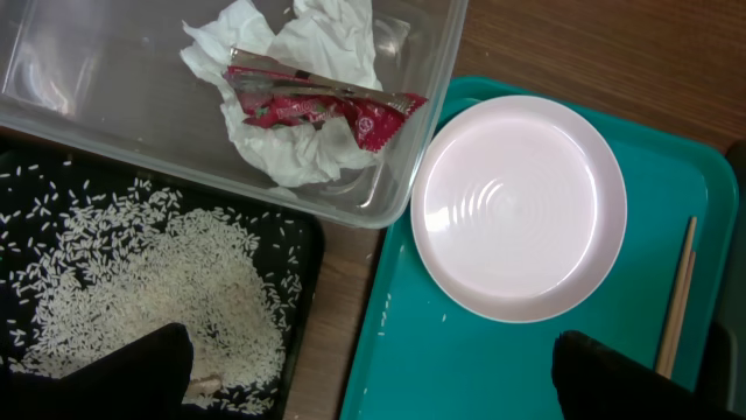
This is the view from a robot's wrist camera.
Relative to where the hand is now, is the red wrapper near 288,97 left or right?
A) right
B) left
B

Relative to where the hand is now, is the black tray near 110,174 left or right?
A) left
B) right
A

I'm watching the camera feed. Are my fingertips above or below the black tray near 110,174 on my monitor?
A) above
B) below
B

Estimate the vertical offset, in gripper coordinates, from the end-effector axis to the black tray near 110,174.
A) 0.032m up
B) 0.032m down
B

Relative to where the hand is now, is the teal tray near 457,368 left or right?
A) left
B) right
B

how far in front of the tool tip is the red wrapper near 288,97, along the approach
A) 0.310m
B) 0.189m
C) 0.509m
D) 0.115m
B

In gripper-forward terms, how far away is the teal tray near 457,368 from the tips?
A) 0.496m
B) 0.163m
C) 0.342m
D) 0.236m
B

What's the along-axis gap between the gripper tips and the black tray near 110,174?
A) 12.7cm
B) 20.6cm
B

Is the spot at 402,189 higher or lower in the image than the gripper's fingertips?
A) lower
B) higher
B

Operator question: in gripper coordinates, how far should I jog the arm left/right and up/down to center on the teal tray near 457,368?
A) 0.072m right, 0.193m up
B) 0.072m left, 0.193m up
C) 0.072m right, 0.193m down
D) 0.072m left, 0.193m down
C

